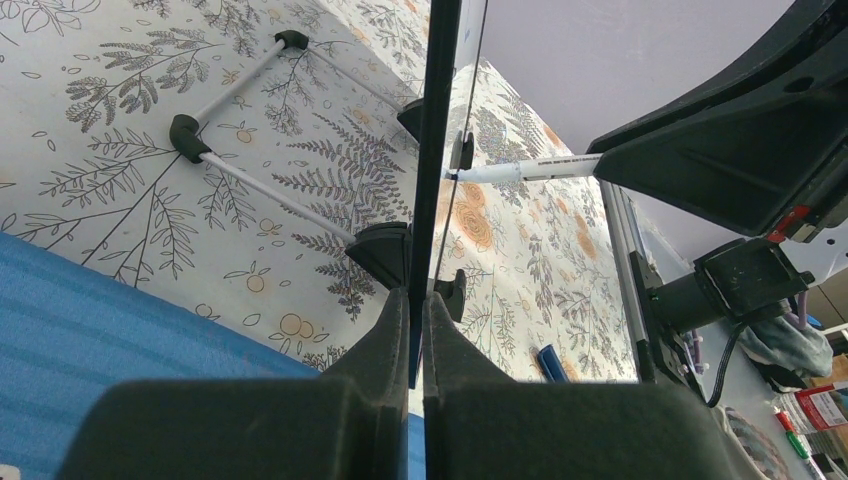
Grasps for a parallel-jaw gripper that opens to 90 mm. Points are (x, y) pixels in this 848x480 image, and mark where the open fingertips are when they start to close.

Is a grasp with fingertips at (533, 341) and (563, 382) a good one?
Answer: Yes

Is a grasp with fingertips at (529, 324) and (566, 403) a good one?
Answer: Yes

